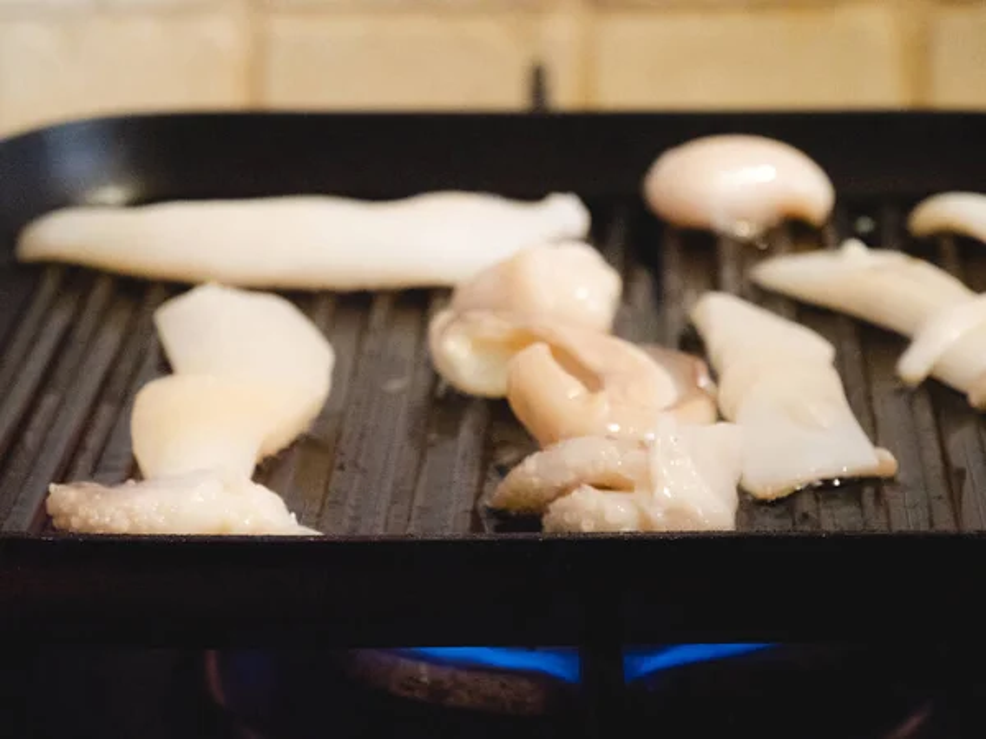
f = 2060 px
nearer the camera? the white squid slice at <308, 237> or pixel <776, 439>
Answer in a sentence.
That would be pixel <776, 439>.

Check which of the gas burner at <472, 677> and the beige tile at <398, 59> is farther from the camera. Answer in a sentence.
My answer is the beige tile.

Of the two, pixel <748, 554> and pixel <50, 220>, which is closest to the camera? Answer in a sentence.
Pixel <748, 554> is nearer.

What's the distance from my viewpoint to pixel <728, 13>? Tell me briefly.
63.7 centimetres, roughly.

